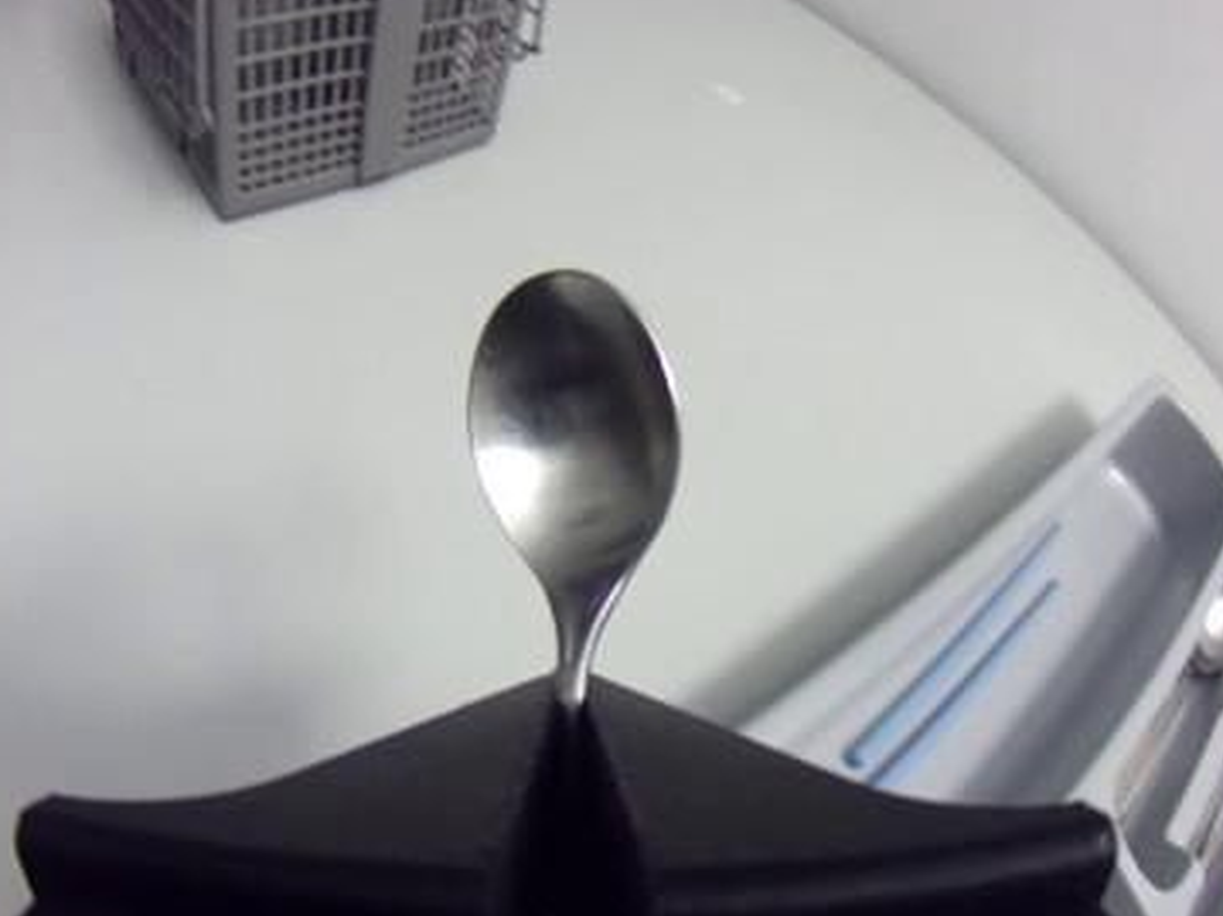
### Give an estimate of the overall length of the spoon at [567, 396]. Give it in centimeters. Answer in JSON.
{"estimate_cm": 4.5}

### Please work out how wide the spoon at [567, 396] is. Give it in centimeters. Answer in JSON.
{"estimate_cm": 2.4}

